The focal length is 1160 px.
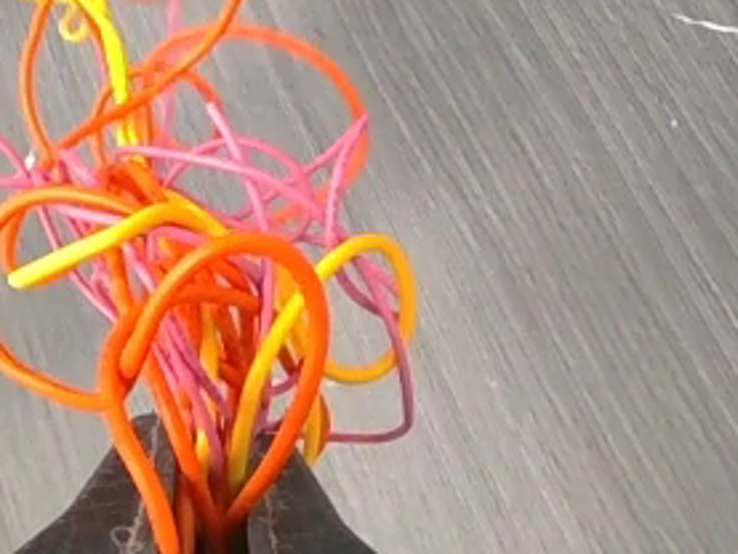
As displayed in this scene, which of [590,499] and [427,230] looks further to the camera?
[427,230]

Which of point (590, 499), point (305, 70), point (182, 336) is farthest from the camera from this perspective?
point (305, 70)

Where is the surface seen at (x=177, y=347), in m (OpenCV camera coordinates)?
(-0.021, 0.008, 0.124)

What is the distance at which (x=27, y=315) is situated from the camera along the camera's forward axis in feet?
1.632

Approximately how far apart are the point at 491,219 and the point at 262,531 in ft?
1.096

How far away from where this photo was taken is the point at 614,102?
429mm

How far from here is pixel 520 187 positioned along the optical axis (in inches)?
17.05

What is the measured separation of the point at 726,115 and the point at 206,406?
0.330 meters

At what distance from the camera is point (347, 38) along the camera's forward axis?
476 mm

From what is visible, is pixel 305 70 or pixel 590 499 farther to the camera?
pixel 305 70

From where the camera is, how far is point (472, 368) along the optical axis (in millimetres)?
422

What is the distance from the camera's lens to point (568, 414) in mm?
405

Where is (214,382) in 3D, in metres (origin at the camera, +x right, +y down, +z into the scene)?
(-0.017, 0.011, 0.123)

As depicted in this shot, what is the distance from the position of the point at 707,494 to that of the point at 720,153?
11.6cm

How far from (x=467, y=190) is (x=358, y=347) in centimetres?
7.2

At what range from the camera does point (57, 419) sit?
0.478 metres

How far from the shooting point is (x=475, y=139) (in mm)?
444
